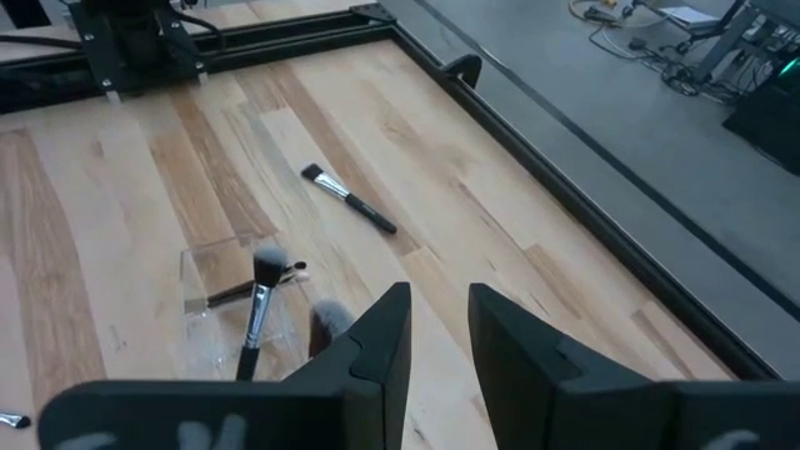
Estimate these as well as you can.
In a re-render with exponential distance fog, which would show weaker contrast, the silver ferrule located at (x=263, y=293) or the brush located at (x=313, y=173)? The brush.
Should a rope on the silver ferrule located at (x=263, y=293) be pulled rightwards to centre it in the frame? Yes.
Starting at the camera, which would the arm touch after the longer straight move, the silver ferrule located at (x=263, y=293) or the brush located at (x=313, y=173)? The brush.
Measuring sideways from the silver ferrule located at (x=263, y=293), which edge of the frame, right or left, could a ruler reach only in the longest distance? Right.
